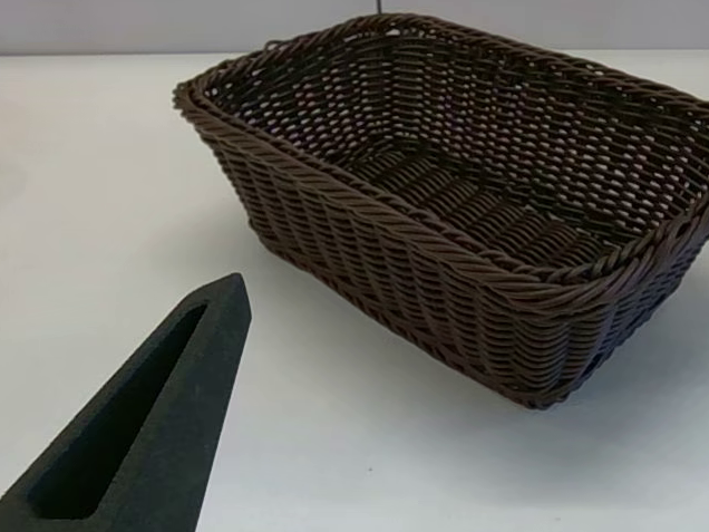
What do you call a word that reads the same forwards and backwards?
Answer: A word that reads the same in both directions is called a palindrome.
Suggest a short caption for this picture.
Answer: Empty woven basket on a white surface
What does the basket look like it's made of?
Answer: Woven plastic or wicker strands
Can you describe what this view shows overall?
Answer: An empty dark brown woven basket sits on a plain white surface. A dark, tapered gripper finger with a slot in it reaches in from the lower left corner. Behind the surface is a plain pale grey background.
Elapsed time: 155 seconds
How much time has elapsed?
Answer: The elapsed time is 155 seconds.
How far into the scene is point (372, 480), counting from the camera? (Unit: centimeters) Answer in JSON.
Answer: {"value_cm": 36.1}
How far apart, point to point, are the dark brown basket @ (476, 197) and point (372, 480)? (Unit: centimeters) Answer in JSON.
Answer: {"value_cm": 25.0}
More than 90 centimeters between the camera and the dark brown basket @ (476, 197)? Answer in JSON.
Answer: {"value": false}
